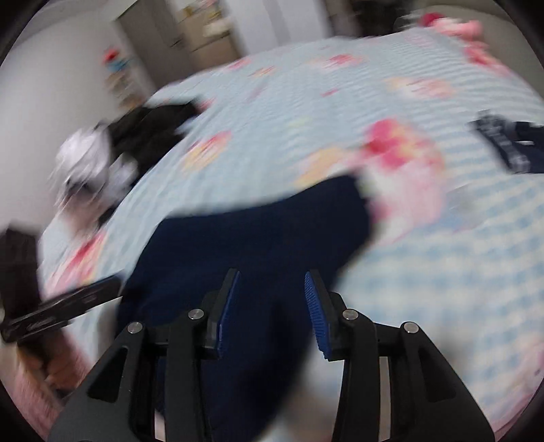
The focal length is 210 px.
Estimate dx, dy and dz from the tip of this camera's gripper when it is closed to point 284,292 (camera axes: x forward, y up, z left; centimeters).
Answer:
(0.4, -1.1, -0.8)

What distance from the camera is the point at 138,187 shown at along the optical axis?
1.149 feet

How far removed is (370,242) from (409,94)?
14.34 inches

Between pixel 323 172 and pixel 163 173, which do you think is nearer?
pixel 323 172

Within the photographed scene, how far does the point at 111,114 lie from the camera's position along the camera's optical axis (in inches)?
68.49

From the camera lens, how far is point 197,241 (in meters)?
0.21

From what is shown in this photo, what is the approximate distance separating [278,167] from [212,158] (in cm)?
12.5

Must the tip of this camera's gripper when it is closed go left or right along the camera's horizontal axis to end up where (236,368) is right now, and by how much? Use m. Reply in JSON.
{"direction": "left", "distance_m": 0.023}

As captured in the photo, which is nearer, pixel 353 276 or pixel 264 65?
pixel 353 276

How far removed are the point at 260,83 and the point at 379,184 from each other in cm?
53.3

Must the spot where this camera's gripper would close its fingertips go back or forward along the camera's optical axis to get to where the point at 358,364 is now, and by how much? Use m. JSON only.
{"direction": "back", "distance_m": 0.082}

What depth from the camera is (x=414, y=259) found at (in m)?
0.13

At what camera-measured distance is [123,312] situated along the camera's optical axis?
7.10 inches

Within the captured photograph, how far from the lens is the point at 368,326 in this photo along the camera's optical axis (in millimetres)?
63

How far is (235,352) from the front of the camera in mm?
116

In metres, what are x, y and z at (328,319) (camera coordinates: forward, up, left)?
(0.070, -0.036, -0.022)

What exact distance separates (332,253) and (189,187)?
22.8 centimetres

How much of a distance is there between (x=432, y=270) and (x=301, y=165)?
7.53 inches

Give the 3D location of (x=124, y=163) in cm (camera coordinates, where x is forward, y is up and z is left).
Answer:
(38.4, 13.3, 33.7)

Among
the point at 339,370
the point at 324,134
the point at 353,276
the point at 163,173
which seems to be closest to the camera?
the point at 339,370

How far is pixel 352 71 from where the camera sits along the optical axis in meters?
0.42

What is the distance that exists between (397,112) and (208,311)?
14.48 inches

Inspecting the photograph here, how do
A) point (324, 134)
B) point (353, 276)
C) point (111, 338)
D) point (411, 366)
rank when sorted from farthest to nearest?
point (324, 134) → point (111, 338) → point (353, 276) → point (411, 366)

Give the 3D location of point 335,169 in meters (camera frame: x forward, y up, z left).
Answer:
(0.233, 0.061, -0.076)

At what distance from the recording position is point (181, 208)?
0.875 ft

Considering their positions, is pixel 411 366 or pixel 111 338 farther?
pixel 111 338

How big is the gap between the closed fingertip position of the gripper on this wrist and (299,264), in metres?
0.03
